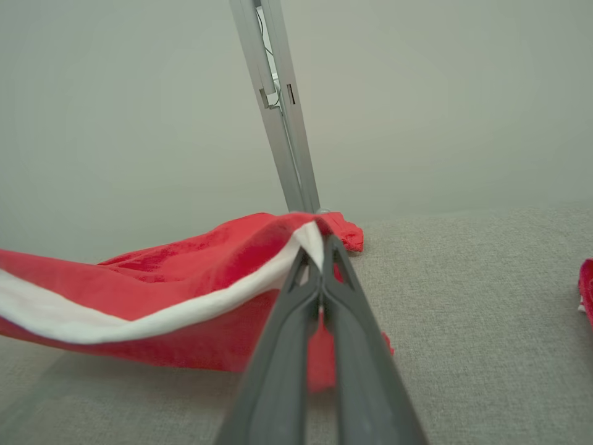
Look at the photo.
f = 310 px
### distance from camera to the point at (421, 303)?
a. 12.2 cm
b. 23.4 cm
b

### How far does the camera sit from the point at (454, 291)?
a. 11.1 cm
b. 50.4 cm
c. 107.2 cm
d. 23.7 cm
d

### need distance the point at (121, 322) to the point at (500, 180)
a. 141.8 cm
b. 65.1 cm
b

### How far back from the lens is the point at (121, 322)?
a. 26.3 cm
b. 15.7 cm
b

